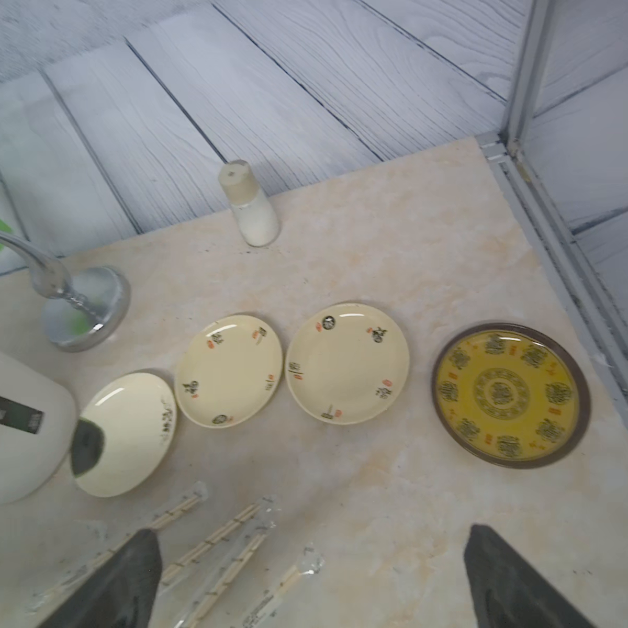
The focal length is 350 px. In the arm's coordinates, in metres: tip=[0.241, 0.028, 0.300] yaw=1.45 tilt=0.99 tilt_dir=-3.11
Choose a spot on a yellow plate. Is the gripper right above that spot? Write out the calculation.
Yellow plate: at (512, 395)
Going straight down, the gripper lands at: (384, 542)
Gap right in the picture ≈ 0.143 m
Gap up in the picture ≈ 0.125 m
Picture right, in the arm's axes = (cos(yaw), sin(yaw)) = (cos(1.45), sin(1.45)) = (0.121, 0.993)
Picture up, in the arm's axes = (-sin(yaw), cos(yaw)) = (-0.993, 0.121)
Move = gap right × picture right + gap up × picture up = 0.143 × (0.121, 0.993) + 0.125 × (-0.993, 0.121) = (-0.107, 0.157) m
Goal = tip + move = (0.241, 0.028) + (-0.107, 0.157) = (0.134, 0.185) m
Length of the move = √((-0.107)² + 0.157²) = 0.190 m
Lined up (within 0.02 m)? 0.190 ≥ 0.02, so no
